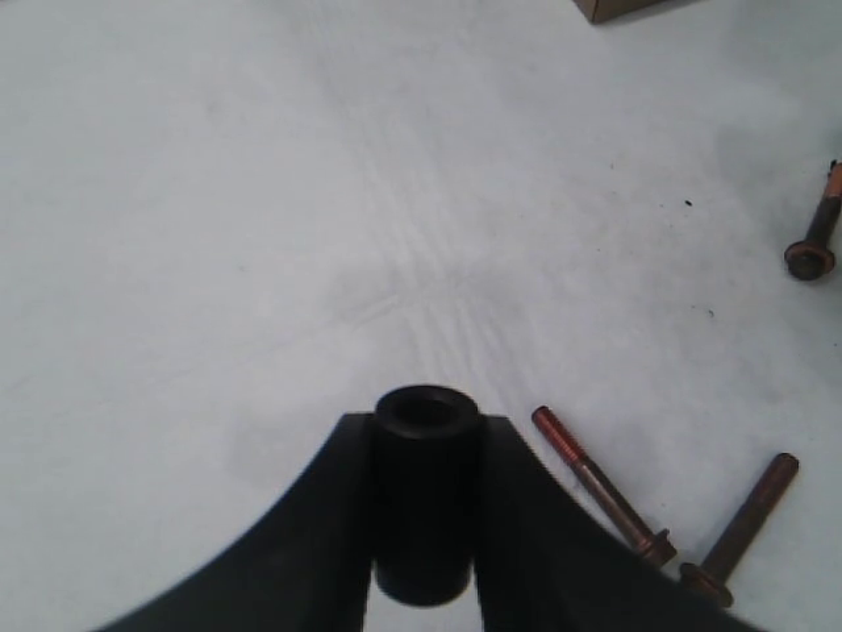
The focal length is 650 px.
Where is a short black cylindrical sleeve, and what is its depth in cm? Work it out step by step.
Pixel: (424, 515)
Edges: (416, 606), (433, 386)
Span in pixels = √((433 − 416)² + (606 − 386)²) = 221 px
True span ≈ 3.8 cm
Distance = focal length × true span / span in pixels = 650 × 3.8 / 221 = 11.2 cm
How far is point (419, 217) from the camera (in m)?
0.33
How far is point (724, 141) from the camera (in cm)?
34.9
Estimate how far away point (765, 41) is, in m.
0.38
